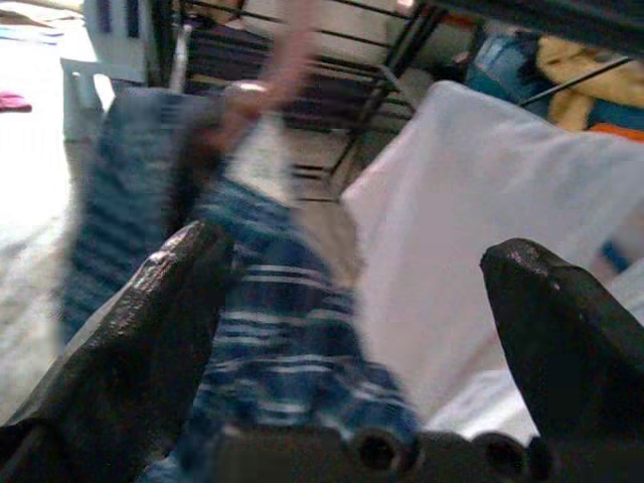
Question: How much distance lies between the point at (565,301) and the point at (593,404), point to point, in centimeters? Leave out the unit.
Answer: 1.7

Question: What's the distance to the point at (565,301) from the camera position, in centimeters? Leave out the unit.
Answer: 7.2

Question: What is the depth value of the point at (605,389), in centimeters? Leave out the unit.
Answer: 6.4

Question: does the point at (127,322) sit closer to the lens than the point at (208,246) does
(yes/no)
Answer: yes

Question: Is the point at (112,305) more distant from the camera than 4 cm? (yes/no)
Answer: yes

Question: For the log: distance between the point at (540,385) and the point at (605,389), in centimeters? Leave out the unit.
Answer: 1.7

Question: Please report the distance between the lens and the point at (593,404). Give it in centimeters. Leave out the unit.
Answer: 6.7

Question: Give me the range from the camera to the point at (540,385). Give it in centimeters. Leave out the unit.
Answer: 8.1

